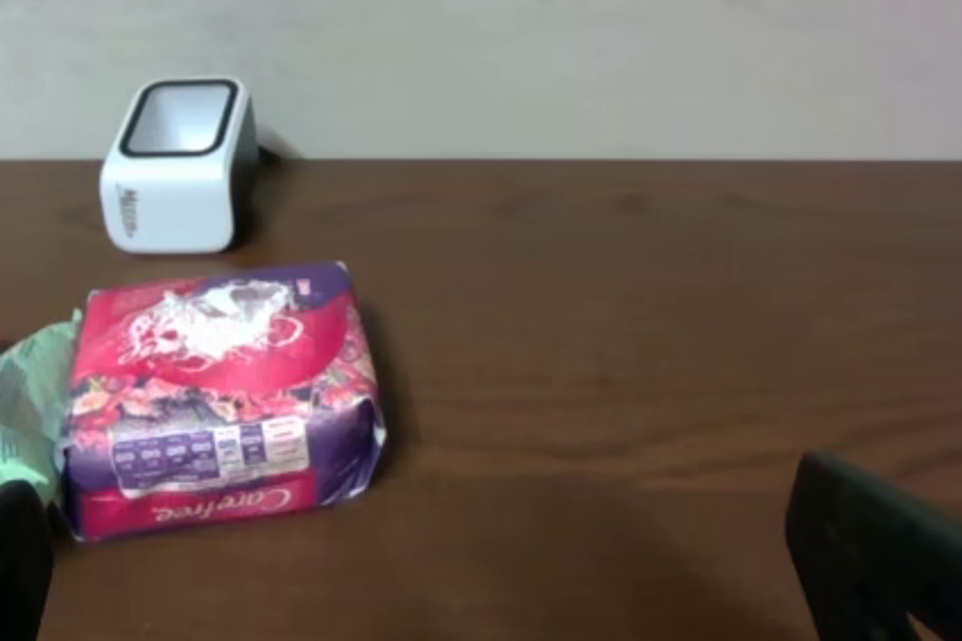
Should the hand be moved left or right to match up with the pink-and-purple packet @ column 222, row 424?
My answer: left.
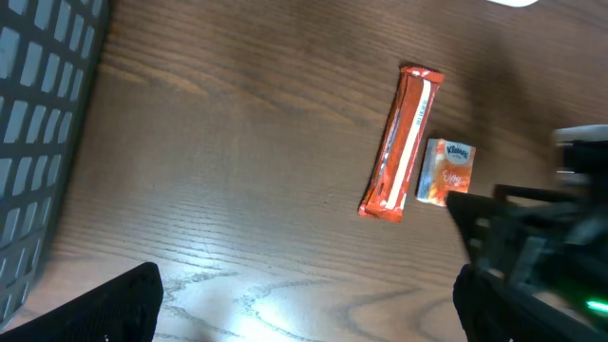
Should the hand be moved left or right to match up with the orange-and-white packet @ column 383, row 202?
My answer: right.
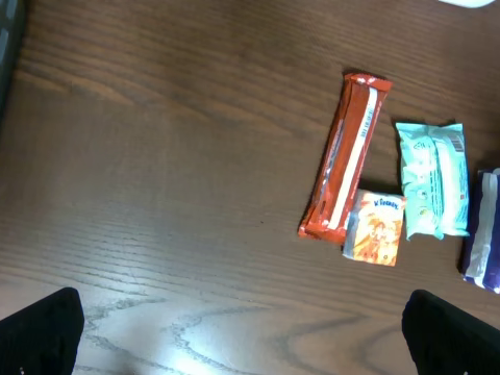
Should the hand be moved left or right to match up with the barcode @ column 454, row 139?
My answer: right.
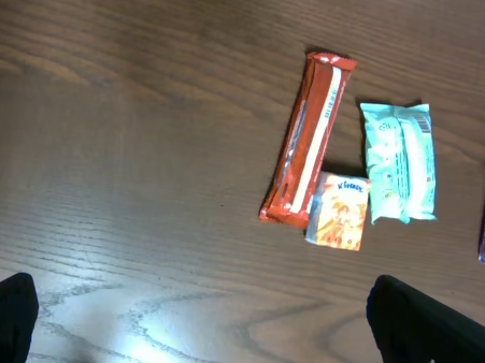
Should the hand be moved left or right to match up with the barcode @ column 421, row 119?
My answer: right.
